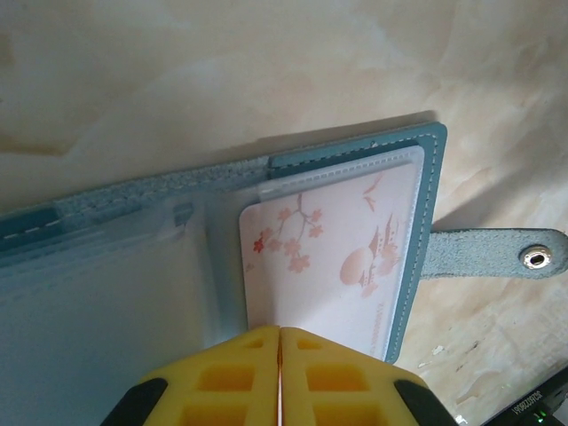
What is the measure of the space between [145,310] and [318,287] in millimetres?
45

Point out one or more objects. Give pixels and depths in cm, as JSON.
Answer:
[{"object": "credit card", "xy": [328, 257], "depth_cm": 9.4}]

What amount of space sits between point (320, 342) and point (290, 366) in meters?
0.013

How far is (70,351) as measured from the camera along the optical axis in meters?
0.075

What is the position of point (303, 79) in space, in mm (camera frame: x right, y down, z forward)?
(6, -30, 77)

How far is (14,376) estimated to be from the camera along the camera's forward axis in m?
0.072

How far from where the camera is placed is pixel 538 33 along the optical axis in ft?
0.354

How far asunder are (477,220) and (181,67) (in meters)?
0.128

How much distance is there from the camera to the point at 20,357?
0.231 ft

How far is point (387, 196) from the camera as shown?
0.316ft

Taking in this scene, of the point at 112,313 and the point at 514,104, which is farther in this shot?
the point at 514,104

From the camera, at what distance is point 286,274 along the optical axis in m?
0.089

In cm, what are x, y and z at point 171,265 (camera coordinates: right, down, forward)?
(-2.3, 1.1, 7.7)

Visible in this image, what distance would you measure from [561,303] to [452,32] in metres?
0.248

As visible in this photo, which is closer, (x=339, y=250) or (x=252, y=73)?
(x=252, y=73)

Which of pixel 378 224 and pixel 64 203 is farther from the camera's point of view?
pixel 378 224

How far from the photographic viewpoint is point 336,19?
0.074 metres

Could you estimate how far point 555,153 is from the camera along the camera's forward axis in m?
0.147
